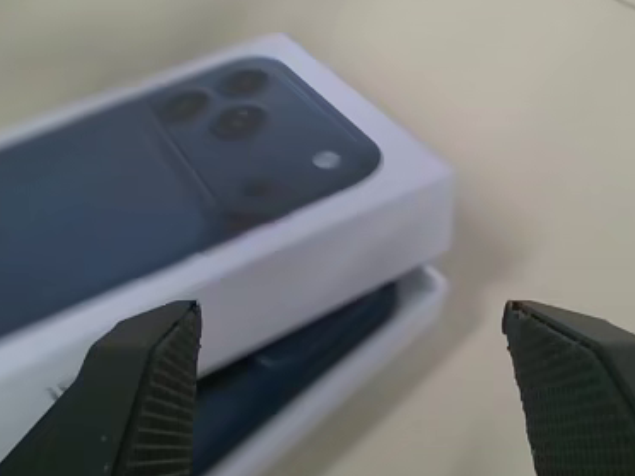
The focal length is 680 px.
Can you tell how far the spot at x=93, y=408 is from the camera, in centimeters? 7 centimeters.
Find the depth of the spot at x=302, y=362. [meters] I'd estimate 0.14 meters.
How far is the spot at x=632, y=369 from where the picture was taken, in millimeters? Its depth is about 73 millimeters.
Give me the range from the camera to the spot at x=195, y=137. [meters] 0.16 meters, roughly.
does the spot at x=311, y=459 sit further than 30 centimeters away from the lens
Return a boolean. false
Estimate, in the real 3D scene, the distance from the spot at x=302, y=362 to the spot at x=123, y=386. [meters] Just about 0.08 meters.
